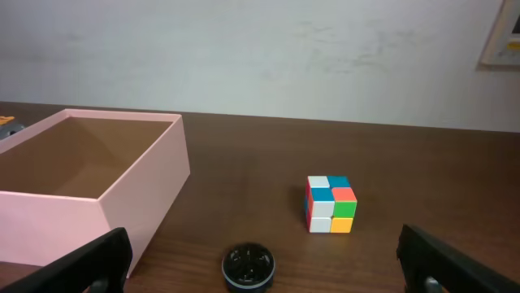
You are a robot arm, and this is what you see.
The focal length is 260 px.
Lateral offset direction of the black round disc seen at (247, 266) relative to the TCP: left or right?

Left.

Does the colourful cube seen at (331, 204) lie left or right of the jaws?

Looks like right.

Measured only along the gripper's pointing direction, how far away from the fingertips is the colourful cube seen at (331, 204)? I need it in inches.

About 6.8 in along the axis.

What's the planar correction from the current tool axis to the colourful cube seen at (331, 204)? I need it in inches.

Move 3.2 in right and 4.5 in down.

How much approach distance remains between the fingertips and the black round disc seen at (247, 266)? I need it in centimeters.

About 11.4 cm.

